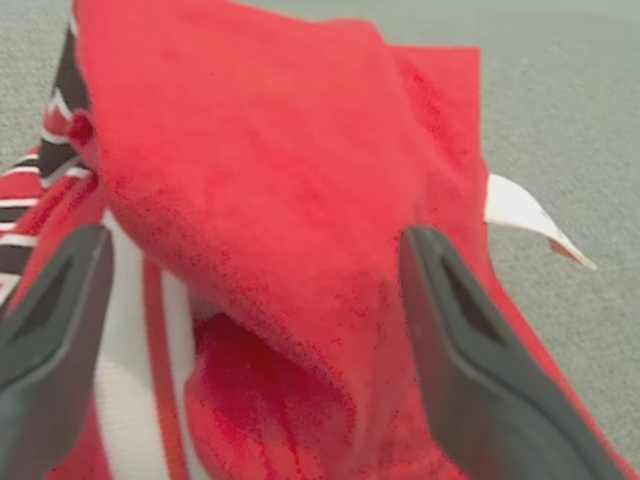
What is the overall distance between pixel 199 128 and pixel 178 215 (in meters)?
0.016

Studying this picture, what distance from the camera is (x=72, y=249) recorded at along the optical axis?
0.095 metres

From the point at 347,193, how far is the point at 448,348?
0.037m

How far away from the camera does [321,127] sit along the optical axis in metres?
0.121

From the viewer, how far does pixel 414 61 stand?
6.45 inches

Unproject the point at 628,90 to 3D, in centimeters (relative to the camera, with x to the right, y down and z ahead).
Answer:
(18.6, -9.1, 45.7)

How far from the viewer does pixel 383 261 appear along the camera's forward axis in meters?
0.114

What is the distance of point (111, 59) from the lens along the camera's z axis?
4.45 inches

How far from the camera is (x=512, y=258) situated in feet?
0.934

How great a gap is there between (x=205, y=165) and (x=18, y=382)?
44mm

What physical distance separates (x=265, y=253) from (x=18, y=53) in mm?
243

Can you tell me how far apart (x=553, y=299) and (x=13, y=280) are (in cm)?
20.0

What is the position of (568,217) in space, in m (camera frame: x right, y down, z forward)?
(0.105, -0.010, 0.320)

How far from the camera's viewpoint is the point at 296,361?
106mm

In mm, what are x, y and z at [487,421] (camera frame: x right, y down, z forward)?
(18, 19, 80)

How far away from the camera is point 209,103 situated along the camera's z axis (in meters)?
0.114

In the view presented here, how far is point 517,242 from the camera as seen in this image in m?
0.292
